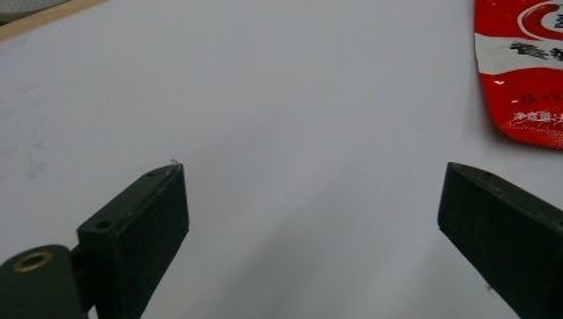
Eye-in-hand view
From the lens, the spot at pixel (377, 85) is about 21.5 cm away.
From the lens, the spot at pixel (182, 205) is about 8.9 cm away.
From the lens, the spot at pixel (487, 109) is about 19.6 cm away.
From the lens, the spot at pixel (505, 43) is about 22.9 cm away.
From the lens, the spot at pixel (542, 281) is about 6.3 cm away.
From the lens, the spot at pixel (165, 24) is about 28.0 cm away.
